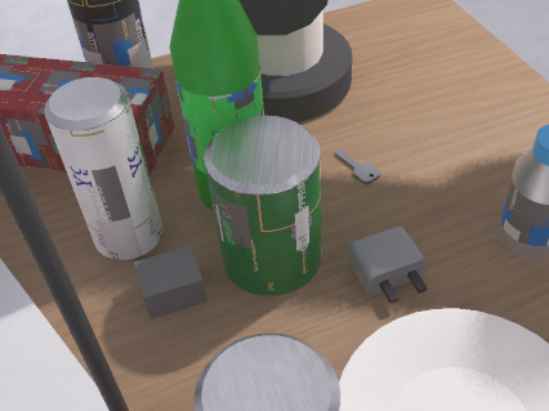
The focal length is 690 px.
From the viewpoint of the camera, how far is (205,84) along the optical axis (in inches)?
18.21

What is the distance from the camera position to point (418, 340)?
1.448 feet

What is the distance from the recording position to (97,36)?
0.609 metres

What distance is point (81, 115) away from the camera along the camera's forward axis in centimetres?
43.1

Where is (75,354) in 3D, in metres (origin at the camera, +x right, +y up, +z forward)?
(-0.135, -0.101, 0.467)

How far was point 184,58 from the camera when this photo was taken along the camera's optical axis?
45.6cm

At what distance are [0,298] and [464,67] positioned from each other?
46.6cm

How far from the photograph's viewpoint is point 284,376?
0.307m

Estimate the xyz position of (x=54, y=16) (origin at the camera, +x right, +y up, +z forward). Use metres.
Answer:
(-0.659, 0.568, 2.104)

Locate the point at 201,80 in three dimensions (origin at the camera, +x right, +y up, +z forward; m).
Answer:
(-0.048, 0.083, 0.461)

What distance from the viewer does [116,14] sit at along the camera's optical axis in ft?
1.962

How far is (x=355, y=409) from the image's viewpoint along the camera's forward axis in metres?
0.408

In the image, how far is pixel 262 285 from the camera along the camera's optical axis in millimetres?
478
